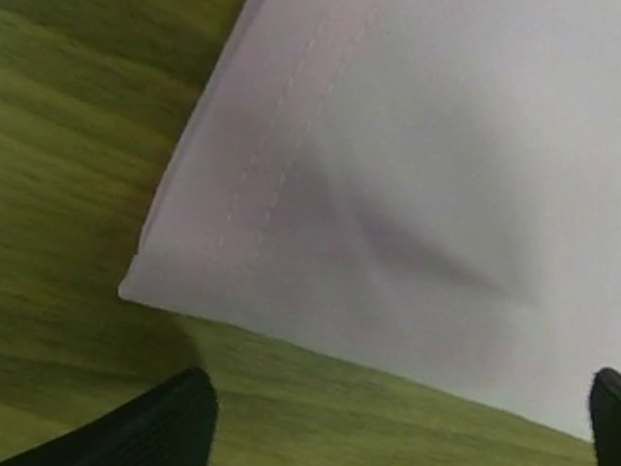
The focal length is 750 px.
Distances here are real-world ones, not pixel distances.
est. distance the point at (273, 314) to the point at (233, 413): 2.6 centimeters
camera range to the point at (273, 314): 15.4 centimeters
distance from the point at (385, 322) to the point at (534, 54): 6.3 centimeters
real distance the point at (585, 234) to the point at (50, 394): 11.6 centimeters
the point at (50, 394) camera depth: 15.4 centimeters
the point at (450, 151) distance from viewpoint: 14.4 centimeters
